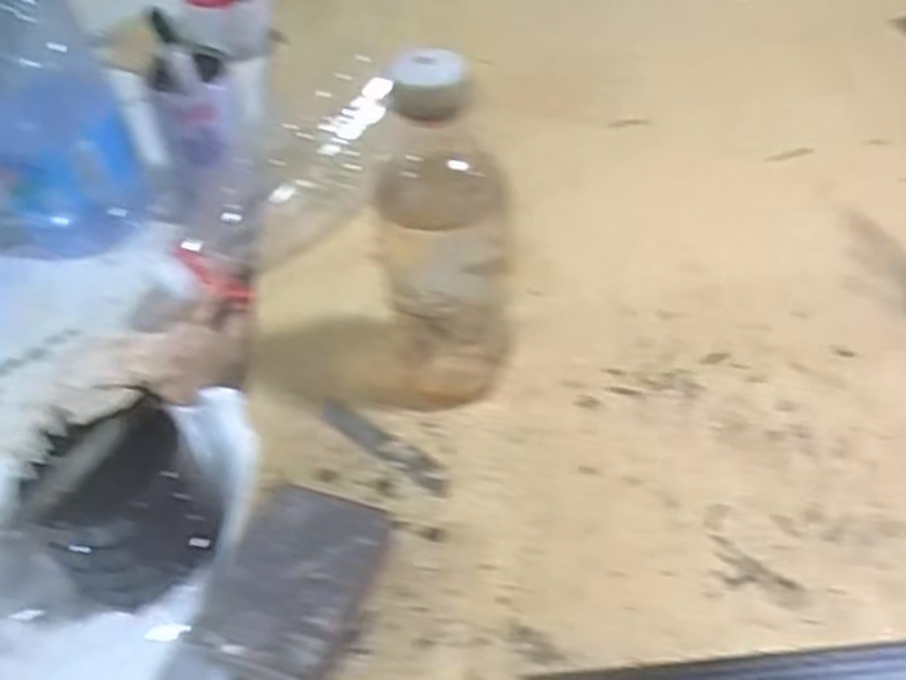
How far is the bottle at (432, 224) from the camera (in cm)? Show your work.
Edges: (423, 49), (462, 402)
Real size ≈ 19.4 cm
Apparent size = √((462 - 423)² + (402 - 49)²) = 355 px
Focal length ≈ 970 px
Depth = focal length · real size / apparent size = 970 · 19.4 / 355 = 53.0 cm
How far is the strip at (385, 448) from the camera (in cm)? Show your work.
Edges: (323, 403), (449, 486)
Real size ≈ 8.9 cm
Apparent size = √((449 - 323)² + (486 - 403)²) = 151 px
Depth = focal length · real size / apparent size = 970 · 8.9 / 151 = 57.2 cm
